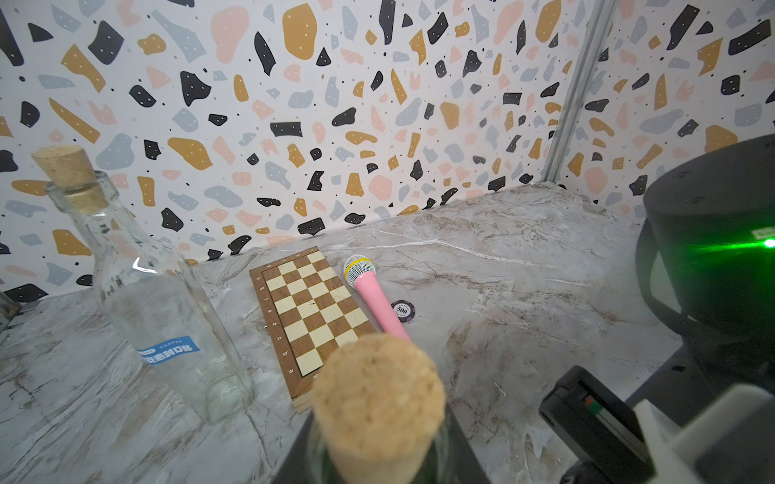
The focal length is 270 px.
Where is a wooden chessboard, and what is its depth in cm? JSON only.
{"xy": [316, 318], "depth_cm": 37.1}
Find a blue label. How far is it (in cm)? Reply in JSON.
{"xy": [176, 347], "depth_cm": 22.5}
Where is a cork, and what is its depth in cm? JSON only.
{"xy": [65, 163], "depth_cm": 15.8}
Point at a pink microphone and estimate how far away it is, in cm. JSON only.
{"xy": [359, 268], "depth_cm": 42.2}
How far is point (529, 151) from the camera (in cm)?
71.0
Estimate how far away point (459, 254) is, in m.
0.512
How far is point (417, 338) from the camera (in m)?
0.377
